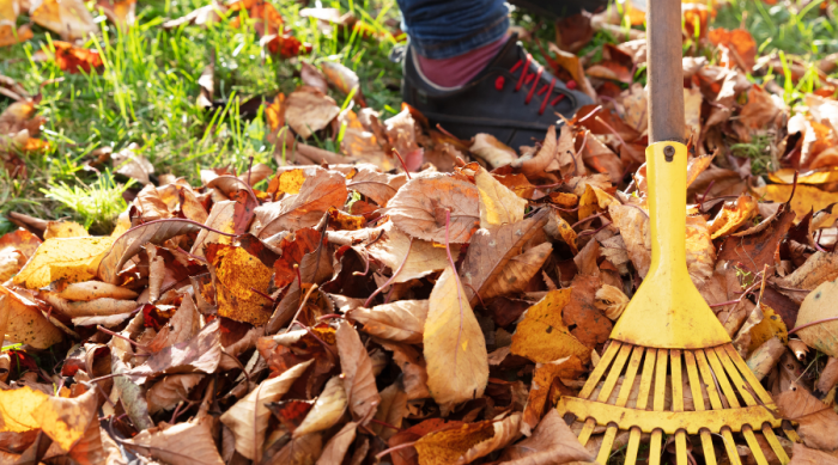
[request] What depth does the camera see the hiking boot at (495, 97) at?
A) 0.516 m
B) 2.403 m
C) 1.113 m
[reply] C)
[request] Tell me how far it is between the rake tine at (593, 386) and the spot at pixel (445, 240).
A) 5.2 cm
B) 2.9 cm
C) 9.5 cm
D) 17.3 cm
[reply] D)
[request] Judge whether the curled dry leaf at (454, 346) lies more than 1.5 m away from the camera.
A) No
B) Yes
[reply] A)
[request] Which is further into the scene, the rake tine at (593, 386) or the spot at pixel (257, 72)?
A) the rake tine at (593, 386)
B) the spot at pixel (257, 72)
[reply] B)
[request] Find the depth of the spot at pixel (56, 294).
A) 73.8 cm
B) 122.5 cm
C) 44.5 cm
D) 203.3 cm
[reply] A)
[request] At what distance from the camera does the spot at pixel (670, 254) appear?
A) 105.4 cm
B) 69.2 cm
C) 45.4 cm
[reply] B)
